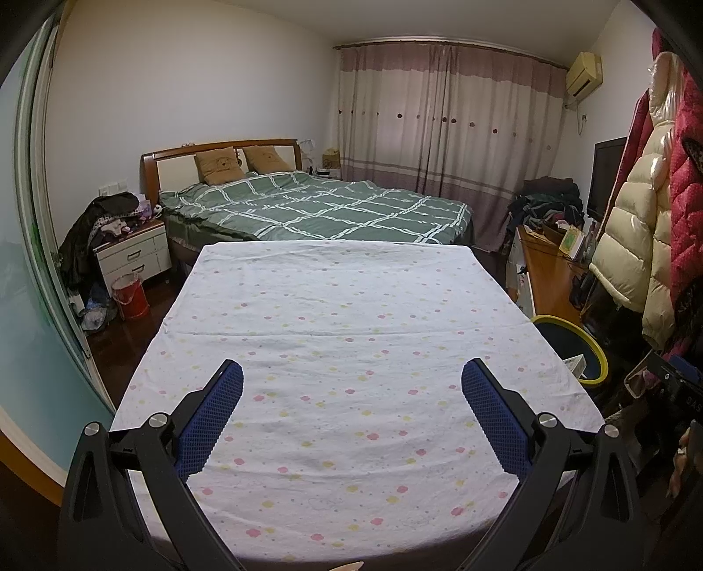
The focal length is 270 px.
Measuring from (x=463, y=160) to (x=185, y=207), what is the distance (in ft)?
9.454

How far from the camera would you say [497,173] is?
255.1 cm

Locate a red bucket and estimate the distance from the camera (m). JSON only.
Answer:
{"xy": [130, 297], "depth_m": 1.338}

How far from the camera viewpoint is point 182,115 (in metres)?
1.677

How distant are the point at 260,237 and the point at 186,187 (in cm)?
140.5

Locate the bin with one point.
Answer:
(600, 358)

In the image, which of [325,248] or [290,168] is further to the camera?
[290,168]

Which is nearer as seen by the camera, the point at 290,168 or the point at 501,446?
the point at 501,446

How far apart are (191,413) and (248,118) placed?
3.060 metres

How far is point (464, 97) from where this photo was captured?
7.699 feet

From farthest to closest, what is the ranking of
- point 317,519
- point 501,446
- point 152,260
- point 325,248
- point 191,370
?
point 152,260
point 325,248
point 191,370
point 317,519
point 501,446

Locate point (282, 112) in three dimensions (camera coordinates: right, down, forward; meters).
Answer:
(-0.789, -2.093, 2.623)

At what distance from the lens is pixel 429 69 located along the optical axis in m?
2.354

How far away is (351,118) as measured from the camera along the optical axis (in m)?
3.118

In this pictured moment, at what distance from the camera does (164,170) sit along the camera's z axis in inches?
66.92

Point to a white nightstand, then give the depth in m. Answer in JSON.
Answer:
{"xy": [132, 255], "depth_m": 1.439}

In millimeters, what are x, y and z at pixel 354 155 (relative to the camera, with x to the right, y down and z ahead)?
(74, -1804, 3319)

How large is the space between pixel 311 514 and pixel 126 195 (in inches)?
85.46

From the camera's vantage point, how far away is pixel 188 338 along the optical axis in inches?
12.92

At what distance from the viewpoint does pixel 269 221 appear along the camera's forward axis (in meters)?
1.358

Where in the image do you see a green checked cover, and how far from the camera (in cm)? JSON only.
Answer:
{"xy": [317, 207], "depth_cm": 170.2}
